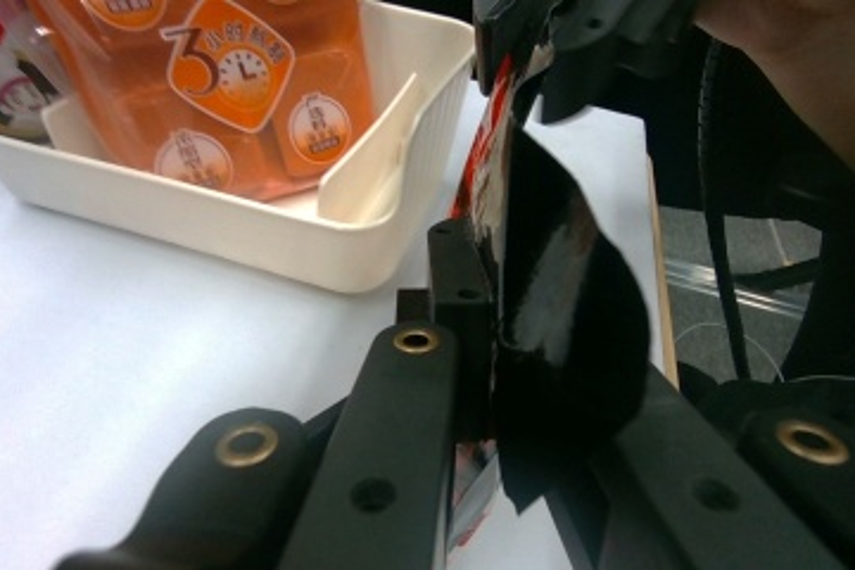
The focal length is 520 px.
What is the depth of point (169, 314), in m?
0.236
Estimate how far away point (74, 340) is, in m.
0.221
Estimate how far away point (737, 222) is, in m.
1.479
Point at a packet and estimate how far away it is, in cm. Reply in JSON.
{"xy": [219, 84], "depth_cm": 24.1}
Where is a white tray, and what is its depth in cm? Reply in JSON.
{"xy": [328, 236], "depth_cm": 21.4}
